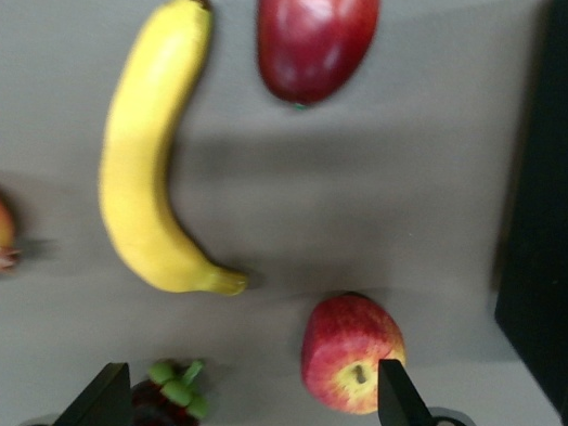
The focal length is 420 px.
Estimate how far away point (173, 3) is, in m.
0.223
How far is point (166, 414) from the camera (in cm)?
29.1
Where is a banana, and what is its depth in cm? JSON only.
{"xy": [167, 55], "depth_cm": 22.2}
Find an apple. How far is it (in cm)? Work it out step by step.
Position in the image: (350, 334)
Endpoints: (319, 400), (378, 305)
Apparent span = √((378 - 319)² + (400 - 305)²) = 112 px
True span ≈ 7.2 cm
Distance from the camera = focal length · true span / apparent span = 420 · 7.2 / 112 = 27.0 cm
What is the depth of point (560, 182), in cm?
22.5
